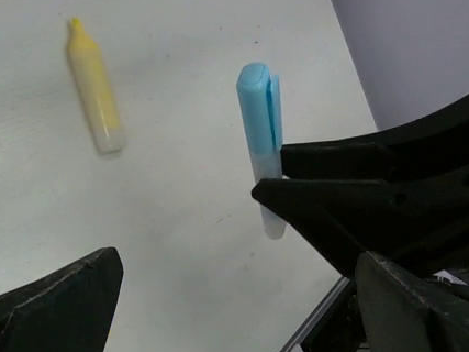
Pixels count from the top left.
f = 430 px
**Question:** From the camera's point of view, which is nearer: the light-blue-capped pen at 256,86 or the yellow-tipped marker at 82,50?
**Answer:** The light-blue-capped pen

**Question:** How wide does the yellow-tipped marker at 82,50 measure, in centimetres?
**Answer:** 2.4 cm

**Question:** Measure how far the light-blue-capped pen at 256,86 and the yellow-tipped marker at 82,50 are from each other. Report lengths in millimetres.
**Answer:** 190 mm

